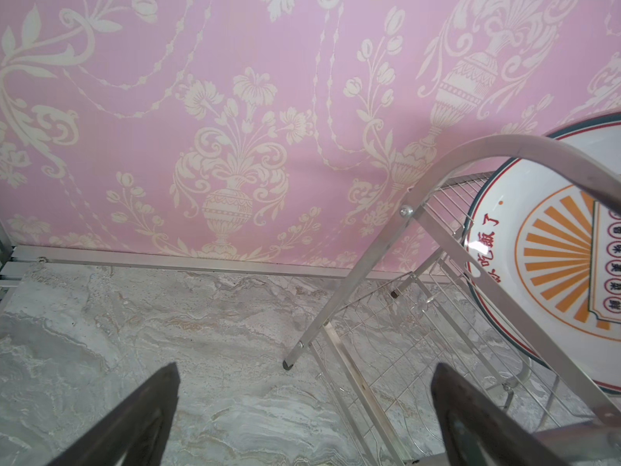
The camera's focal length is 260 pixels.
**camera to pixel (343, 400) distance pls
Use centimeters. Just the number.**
39.6

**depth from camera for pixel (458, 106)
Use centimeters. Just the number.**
38.5

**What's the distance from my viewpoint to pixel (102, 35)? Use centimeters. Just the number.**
25.1

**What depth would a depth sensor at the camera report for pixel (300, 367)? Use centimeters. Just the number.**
43.0

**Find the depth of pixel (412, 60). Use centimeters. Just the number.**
32.7

